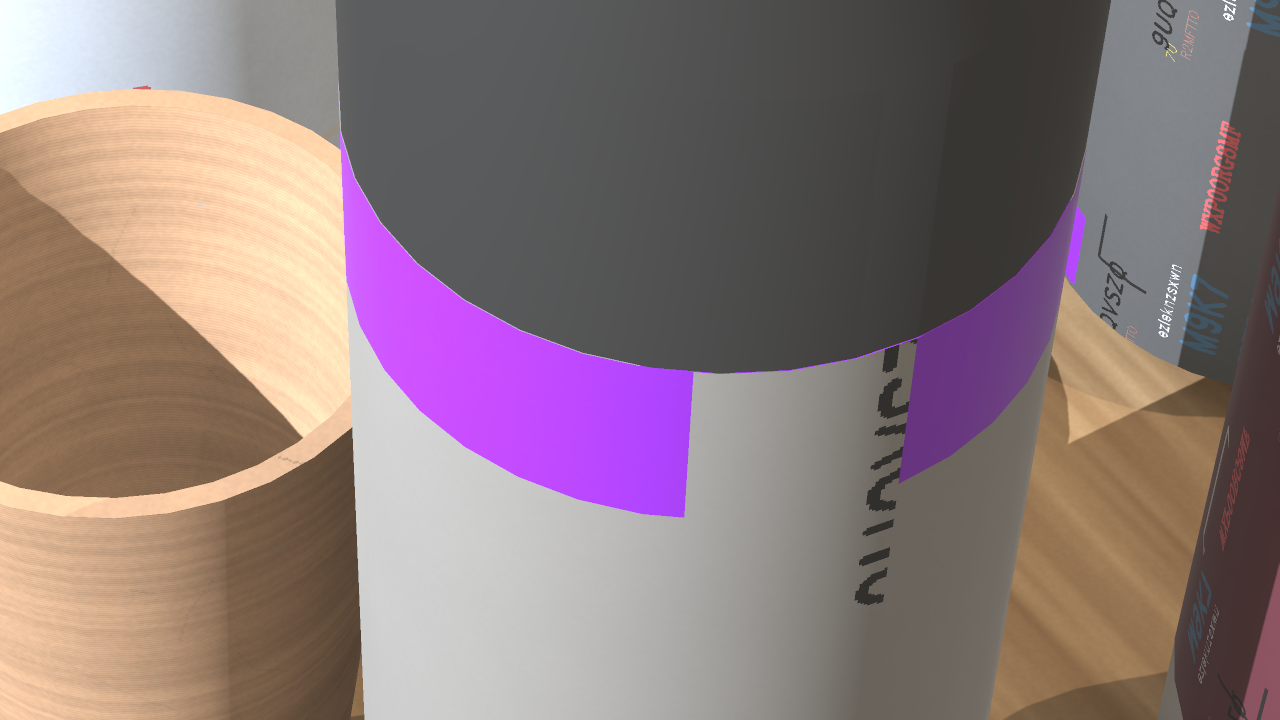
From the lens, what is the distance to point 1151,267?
533 mm

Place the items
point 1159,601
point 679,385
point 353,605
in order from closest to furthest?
point 679,385 < point 353,605 < point 1159,601

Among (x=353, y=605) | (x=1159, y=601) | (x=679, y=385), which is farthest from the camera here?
(x=1159, y=601)

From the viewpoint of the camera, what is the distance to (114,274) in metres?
0.476

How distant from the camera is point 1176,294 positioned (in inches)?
20.97

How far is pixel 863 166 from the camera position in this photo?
32.8 cm

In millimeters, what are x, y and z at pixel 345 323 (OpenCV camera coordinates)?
(-37, -5, 464)

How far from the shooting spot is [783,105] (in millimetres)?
320

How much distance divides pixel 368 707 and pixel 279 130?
0.075 m

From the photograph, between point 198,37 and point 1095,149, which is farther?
point 1095,149

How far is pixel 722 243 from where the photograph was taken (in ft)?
1.091

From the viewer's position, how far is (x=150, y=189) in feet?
1.532

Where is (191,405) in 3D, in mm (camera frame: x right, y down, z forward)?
(-60, 6, 491)

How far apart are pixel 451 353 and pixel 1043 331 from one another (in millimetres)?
62

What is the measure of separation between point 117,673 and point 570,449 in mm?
106

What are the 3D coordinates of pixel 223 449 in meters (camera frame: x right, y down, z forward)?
(-0.057, 0.012, 0.495)

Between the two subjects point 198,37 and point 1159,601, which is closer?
point 198,37

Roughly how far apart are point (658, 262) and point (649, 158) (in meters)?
0.013

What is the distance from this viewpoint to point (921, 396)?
357 millimetres

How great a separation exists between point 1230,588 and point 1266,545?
0.049 feet

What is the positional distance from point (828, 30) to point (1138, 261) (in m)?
0.224

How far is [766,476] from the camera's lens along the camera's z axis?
35.7 centimetres
